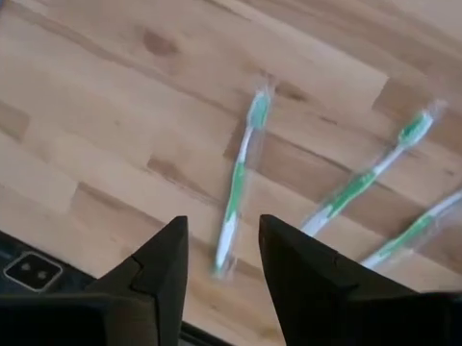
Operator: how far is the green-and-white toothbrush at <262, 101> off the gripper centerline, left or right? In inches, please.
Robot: 1.9 to the right
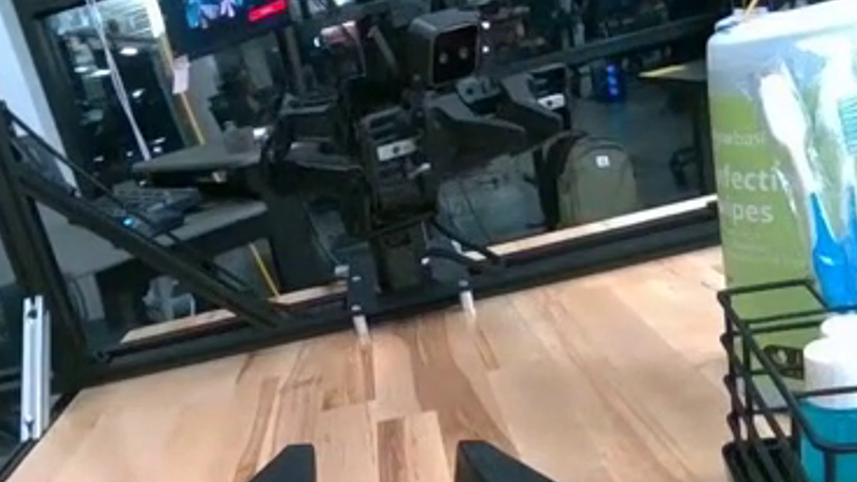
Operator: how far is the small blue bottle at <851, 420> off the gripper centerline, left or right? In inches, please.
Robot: 7.1 to the right
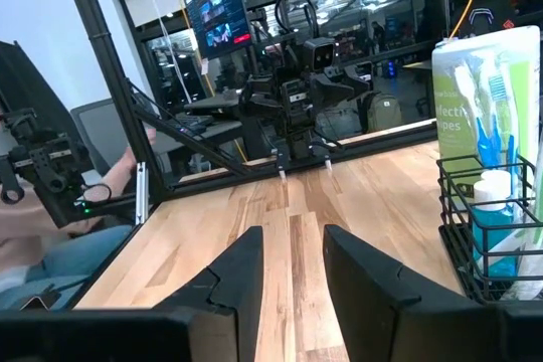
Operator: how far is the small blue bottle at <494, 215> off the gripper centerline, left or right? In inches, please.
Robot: 7.1 to the right
